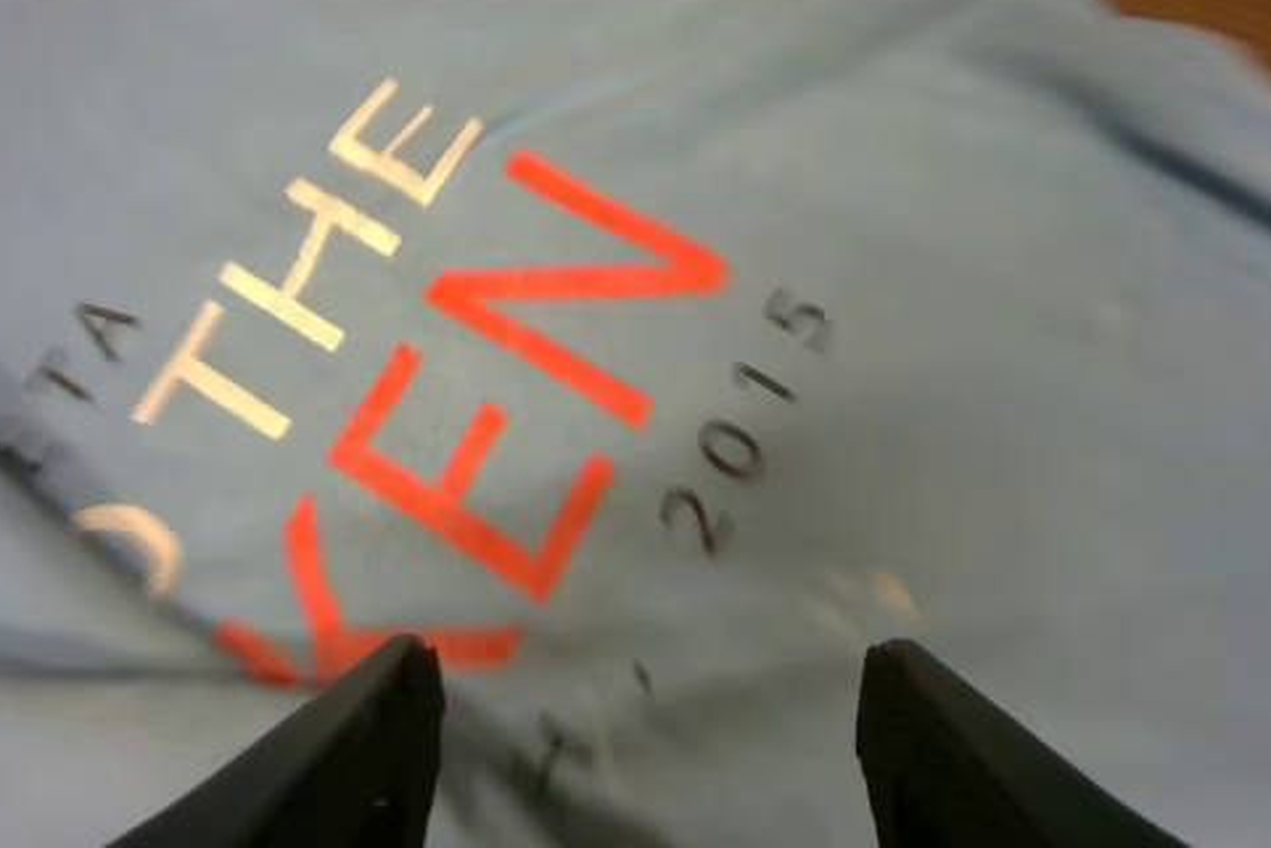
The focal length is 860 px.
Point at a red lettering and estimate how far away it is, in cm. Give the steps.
Pixel: (434, 505)
Edge pixels: (435, 532), (503, 413)
Size in pixels = √((503 − 435)² + (532 − 413)²) = 137 px
Actual size ≈ 2.9 cm
Depth = focal length × actual size / size in pixels = 860 × 2.9 / 137 = 18.2 cm
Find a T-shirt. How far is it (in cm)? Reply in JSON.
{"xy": [635, 291], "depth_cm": 19.1}
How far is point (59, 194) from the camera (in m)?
0.20
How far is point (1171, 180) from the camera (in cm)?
19.0
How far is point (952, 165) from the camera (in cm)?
19.4
